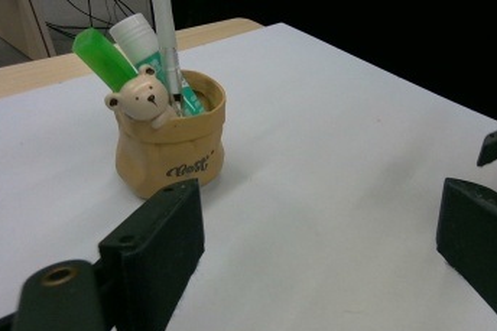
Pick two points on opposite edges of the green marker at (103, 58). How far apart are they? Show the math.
True size ≈ 1.9 cm
Endpoints: (92, 70), (114, 47)
Apparent size = √((114 - 92)² + (70 - 47)²) = 32 px
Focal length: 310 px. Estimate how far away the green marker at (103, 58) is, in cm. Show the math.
Depth = focal length × true size / apparent size = 310 × 1.9 / 32 = 18.4 cm
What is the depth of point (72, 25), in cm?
176.5
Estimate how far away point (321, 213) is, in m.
0.277
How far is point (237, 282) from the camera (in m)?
0.216
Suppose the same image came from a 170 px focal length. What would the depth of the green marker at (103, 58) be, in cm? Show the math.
Depth = focal length × true size / apparent size = 170 × 1.9 / 32 = 10.1 cm
